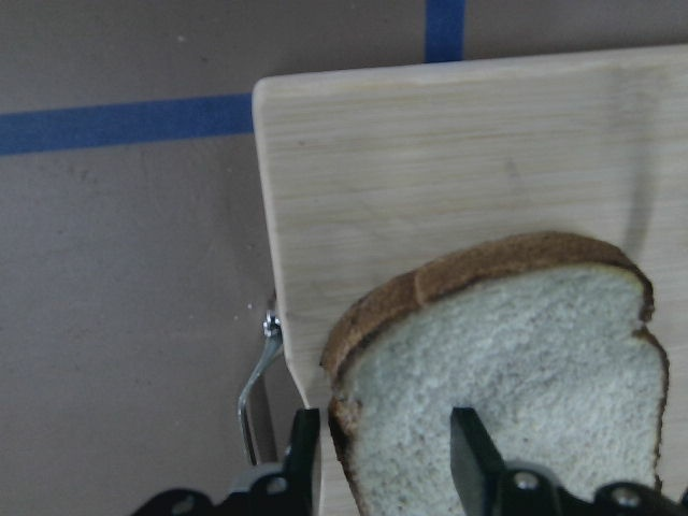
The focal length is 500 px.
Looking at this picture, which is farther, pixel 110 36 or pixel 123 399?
pixel 123 399

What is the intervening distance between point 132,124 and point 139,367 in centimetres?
7.7

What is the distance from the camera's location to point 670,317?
6.26 inches

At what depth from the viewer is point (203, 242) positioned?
0.463ft

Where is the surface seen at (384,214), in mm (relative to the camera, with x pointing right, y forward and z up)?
(10, 128, 11)

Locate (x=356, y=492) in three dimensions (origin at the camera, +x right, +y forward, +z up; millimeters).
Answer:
(3, 159, -75)

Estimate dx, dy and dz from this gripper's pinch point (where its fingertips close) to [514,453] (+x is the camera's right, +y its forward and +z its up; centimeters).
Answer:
(4.2, 0.1, -0.5)

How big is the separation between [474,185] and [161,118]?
0.080 meters

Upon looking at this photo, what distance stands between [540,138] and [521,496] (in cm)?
8.3

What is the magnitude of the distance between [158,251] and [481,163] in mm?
90

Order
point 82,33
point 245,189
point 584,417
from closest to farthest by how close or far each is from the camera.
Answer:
1. point 82,33
2. point 245,189
3. point 584,417

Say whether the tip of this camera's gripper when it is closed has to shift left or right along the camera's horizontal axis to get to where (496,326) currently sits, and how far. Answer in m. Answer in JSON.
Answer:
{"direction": "right", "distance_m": 0.029}

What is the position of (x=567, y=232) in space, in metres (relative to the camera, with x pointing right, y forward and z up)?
(0.061, 0.138, 0.007)

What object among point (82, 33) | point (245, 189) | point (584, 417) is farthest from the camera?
point (584, 417)

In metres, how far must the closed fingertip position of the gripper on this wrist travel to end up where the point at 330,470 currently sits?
0.025

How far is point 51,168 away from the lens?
12.6 centimetres

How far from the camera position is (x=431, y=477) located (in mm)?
160

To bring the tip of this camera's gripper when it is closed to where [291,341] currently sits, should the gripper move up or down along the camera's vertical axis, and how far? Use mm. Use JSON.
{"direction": "up", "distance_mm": 34}

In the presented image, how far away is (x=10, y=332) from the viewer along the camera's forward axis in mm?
146

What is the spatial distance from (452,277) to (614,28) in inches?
3.00

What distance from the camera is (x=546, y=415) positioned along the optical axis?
15.4cm

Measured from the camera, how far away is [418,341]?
13.3cm

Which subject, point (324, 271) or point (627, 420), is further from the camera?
point (627, 420)

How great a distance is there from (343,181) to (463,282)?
0.131 ft

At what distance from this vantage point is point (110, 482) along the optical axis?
0.179 m

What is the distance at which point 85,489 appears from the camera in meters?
0.179

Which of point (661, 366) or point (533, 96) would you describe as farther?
point (661, 366)
